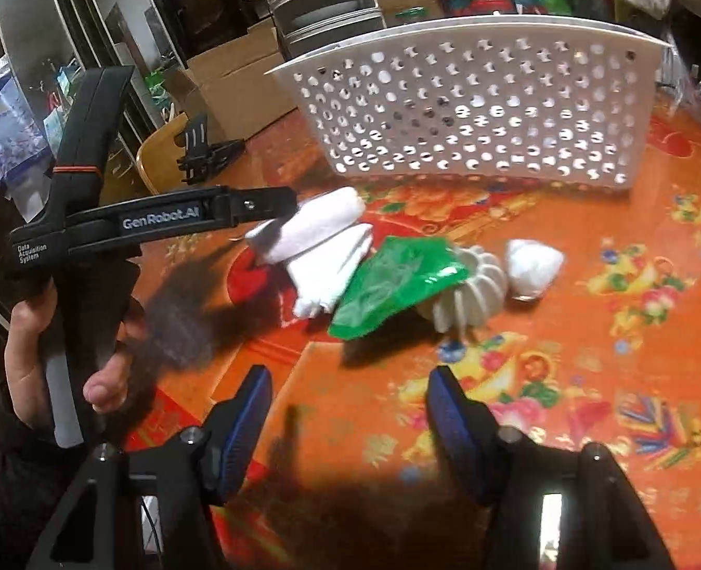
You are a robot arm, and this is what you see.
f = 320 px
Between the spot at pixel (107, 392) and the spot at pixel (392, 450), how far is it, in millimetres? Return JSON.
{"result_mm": 153}
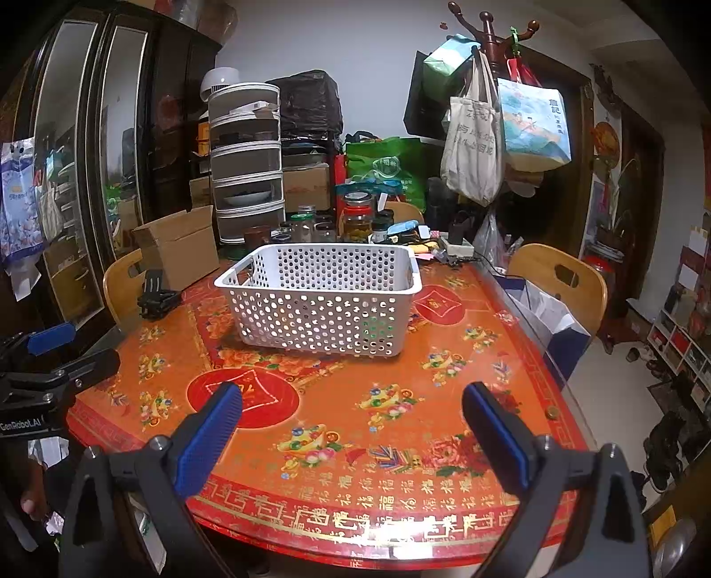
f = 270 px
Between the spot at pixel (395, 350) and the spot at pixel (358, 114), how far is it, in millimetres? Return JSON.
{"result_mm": 1457}
